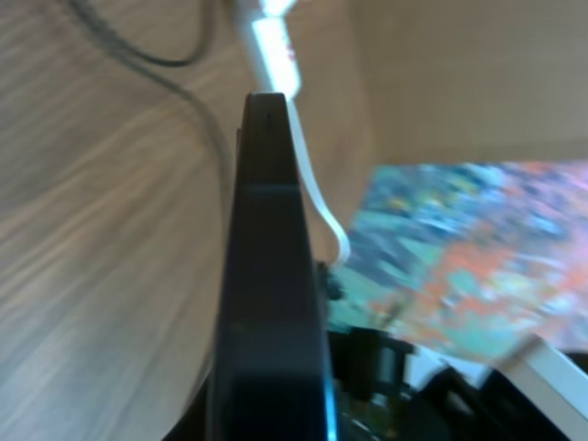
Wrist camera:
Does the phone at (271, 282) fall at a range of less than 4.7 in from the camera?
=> yes
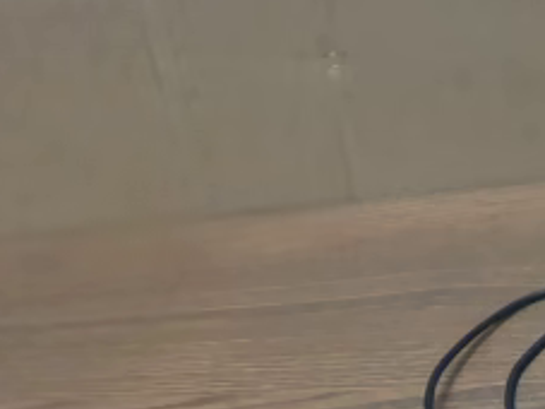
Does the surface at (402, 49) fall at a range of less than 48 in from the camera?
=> yes
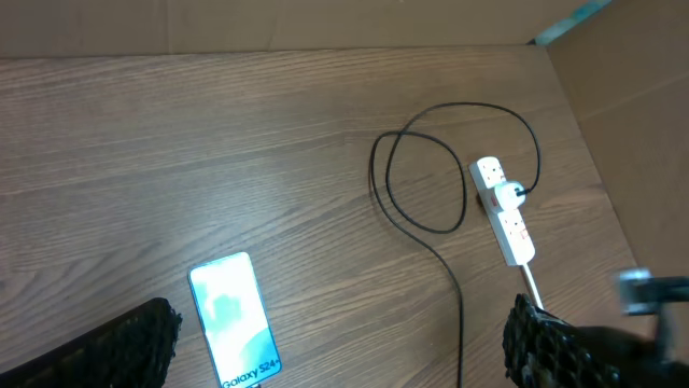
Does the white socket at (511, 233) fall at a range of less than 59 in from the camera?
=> yes
